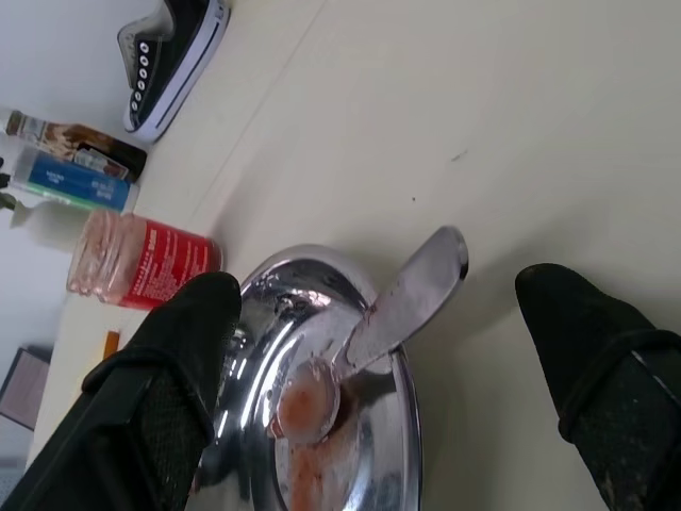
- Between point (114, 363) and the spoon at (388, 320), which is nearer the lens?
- Pretty sure it's point (114, 363).
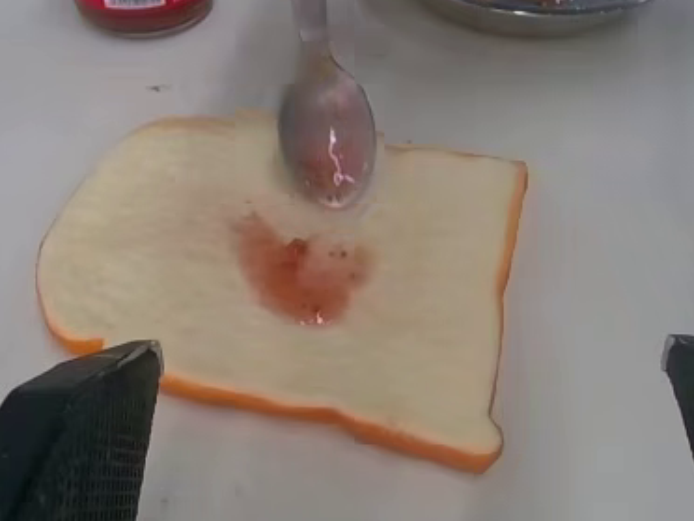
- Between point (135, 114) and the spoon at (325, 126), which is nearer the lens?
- Pretty sure it's the spoon at (325, 126).
